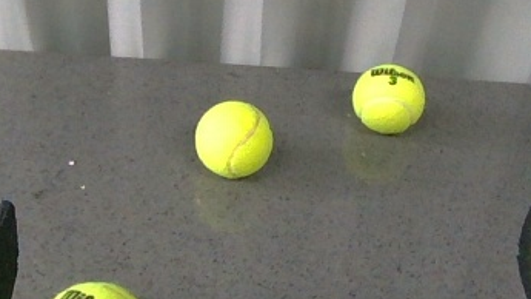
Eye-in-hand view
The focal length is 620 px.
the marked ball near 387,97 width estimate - 7 centimetres
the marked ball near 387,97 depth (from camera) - 59 centimetres
